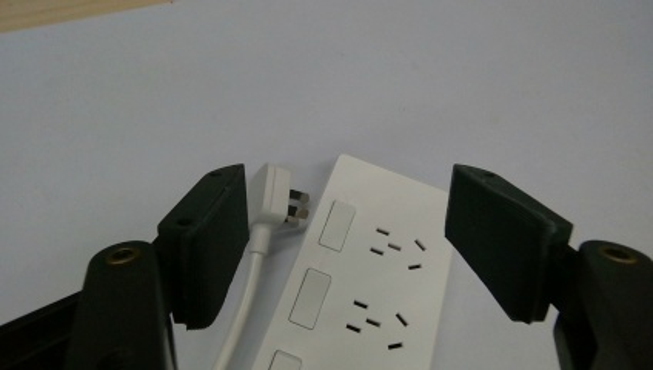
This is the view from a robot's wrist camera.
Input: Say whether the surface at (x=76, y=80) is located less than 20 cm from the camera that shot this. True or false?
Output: False.
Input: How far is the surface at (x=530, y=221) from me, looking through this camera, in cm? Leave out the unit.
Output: 7.5
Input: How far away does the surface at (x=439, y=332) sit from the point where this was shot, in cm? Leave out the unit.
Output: 20.2
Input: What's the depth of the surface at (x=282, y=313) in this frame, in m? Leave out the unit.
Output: 0.176
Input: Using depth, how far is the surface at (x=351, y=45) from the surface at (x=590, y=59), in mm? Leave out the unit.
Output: 227
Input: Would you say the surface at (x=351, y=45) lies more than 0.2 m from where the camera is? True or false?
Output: True.
